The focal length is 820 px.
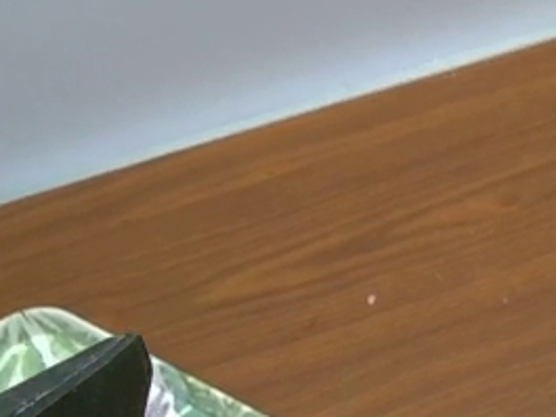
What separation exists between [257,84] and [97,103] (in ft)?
0.424

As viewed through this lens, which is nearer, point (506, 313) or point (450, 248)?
point (506, 313)

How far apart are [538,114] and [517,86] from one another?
1.49 inches

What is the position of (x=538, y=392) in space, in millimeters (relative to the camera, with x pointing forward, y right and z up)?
(458, 151, -108)

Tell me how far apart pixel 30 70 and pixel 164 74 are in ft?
0.327

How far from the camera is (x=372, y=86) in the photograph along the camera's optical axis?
0.693 m

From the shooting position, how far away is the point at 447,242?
552mm

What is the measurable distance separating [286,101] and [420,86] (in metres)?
0.116

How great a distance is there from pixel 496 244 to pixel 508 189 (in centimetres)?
5.1

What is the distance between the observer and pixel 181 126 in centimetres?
71.8

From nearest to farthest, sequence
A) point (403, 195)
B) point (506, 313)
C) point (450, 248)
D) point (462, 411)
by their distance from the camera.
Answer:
point (462, 411)
point (506, 313)
point (450, 248)
point (403, 195)

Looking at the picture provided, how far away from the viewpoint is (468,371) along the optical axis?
0.481m

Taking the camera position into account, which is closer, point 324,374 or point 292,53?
point 324,374

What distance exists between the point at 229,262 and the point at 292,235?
4.8cm

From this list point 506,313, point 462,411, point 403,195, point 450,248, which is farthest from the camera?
point 403,195

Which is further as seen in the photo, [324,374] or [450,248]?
[450,248]

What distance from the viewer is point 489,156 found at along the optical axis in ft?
1.956

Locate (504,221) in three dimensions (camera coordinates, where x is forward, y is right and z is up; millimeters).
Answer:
(551, 157, -9)

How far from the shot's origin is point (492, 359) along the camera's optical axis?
0.482 m

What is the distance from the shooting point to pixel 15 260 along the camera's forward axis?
0.657 m

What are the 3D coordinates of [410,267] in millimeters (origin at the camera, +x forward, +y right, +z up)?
(546, 90, -40)

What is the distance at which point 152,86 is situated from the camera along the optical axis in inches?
27.49

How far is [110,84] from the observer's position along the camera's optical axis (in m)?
0.692
